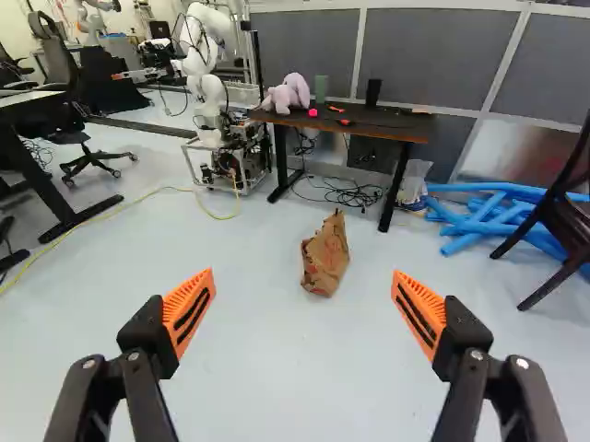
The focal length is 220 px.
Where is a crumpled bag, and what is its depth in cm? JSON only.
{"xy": [325, 256], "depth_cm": 107.3}
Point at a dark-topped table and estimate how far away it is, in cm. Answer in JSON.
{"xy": [406, 127], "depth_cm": 115.8}
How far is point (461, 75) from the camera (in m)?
1.291
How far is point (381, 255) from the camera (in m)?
1.323
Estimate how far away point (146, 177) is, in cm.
205.8
